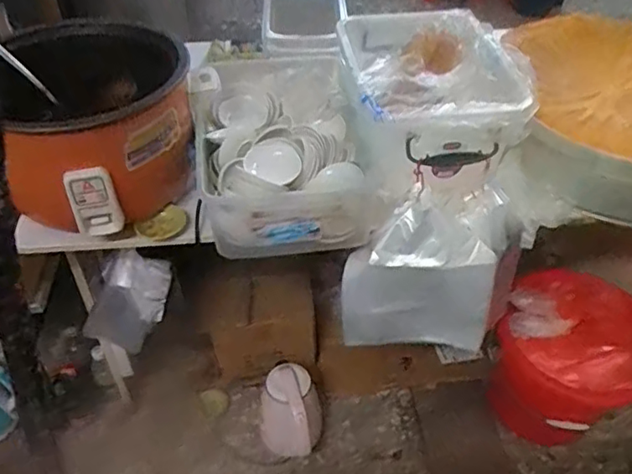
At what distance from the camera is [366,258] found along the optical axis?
101.7 cm

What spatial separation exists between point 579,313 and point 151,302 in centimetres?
95.5

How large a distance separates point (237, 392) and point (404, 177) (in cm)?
96.0

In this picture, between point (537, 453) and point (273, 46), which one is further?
point (537, 453)

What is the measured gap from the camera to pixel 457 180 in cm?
99.1

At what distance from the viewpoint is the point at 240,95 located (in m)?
1.150

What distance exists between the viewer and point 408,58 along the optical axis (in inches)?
44.33

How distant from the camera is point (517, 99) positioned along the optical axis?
932mm

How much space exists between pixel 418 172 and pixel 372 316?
0.951 feet

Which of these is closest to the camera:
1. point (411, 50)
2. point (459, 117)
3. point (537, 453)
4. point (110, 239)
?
point (459, 117)

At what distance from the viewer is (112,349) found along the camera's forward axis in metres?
1.300

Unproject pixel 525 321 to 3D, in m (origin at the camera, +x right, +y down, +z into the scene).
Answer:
(0.506, 0.204, 1.449)

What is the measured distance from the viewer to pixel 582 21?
4.296ft

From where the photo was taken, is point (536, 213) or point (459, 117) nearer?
point (459, 117)

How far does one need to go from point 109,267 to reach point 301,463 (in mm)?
735

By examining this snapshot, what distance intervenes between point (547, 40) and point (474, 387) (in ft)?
2.992

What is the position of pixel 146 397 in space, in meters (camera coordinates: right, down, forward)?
(-0.470, 0.444, 1.657)

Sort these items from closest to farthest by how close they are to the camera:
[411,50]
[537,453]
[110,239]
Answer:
1. [110,239]
2. [411,50]
3. [537,453]

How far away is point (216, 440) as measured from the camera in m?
1.628

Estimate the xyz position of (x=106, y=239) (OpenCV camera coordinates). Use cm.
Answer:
(-35.2, 0.5, 100.8)

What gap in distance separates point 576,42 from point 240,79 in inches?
28.43

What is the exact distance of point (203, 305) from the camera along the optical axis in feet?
5.175

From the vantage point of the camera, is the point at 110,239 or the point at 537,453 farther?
the point at 537,453
